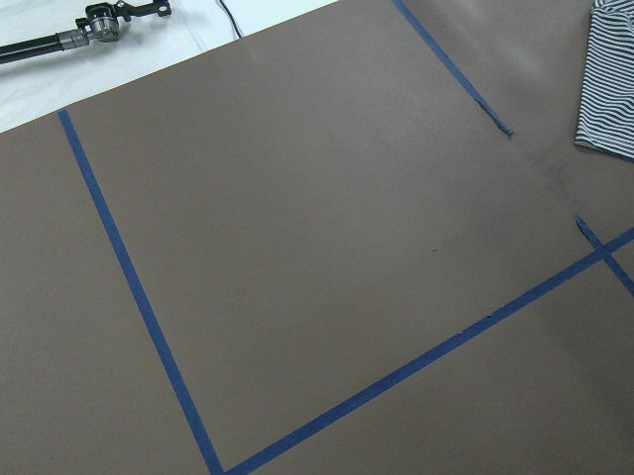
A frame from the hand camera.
[request] Distance from camera: which is greater, the spot at pixel (554, 257) or the spot at pixel (210, 45)? Answer in a sentence.
[reply] The spot at pixel (210, 45), it's more distant.
[request] How far do you reckon the spot at pixel (196, 398) is from the spot at pixel (210, 45) (centimetres)? Tell me briefly.
[reply] About 49.2 centimeters, straight-line.
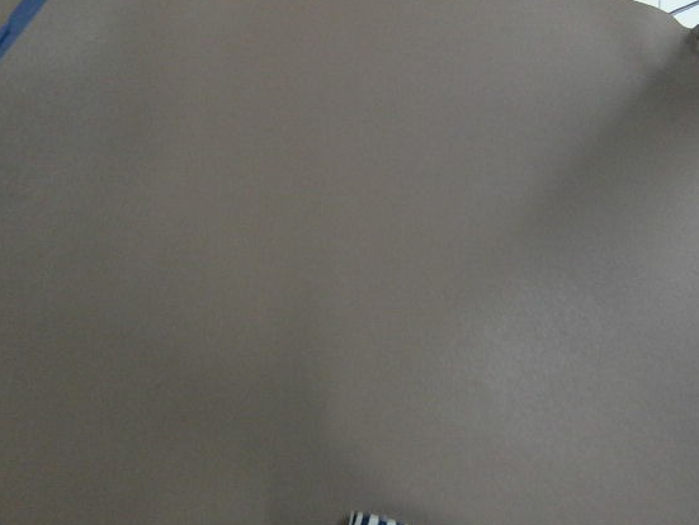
[request] Distance from camera: which is greater, the spot at pixel (497, 4) or the spot at pixel (338, 415)? Answer in a sentence.
[reply] The spot at pixel (497, 4), it's more distant.
[request] How far do you reckon the spot at pixel (497, 4) is from the spot at pixel (185, 341) (centimetres)? Tell me briefly.
[reply] About 28.4 centimeters, straight-line.
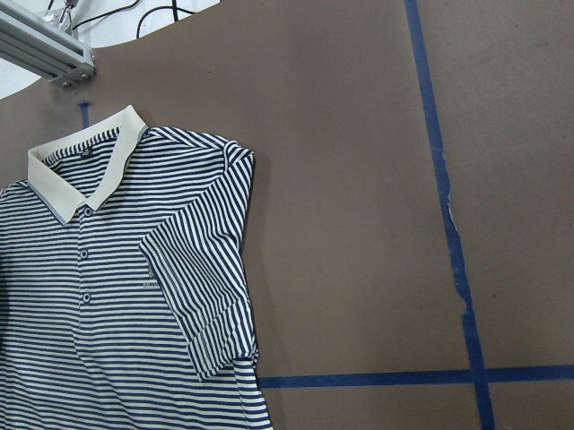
[request] Distance from camera: which is greater, the spot at pixel (360, 339) or the spot at pixel (95, 21)? Answer in a sentence.
[reply] The spot at pixel (95, 21), it's more distant.
[request] How far do you reckon the spot at pixel (445, 29) is from the spot at pixel (95, 21) (centimetres)? Tell me briefly.
[reply] About 59.7 centimeters, straight-line.
